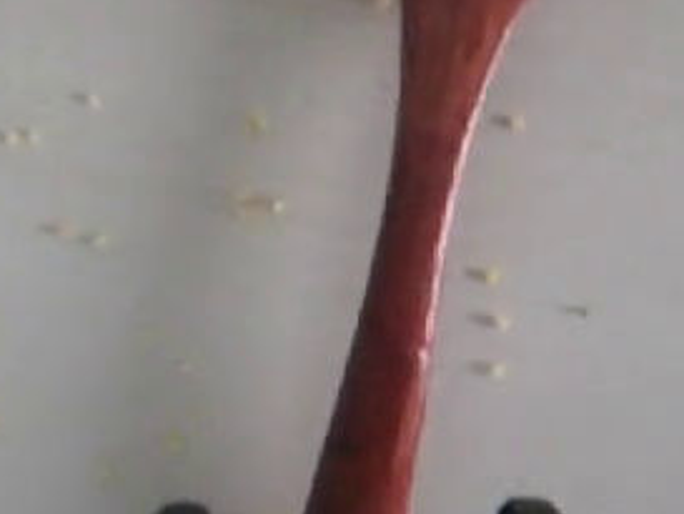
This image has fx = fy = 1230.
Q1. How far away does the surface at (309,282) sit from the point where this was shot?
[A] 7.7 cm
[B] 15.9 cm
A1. [B]

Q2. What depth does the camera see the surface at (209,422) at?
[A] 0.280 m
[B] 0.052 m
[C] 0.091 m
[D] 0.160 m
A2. [D]

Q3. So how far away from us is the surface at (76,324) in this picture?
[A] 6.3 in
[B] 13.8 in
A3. [A]

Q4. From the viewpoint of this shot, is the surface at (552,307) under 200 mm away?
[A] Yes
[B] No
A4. [A]

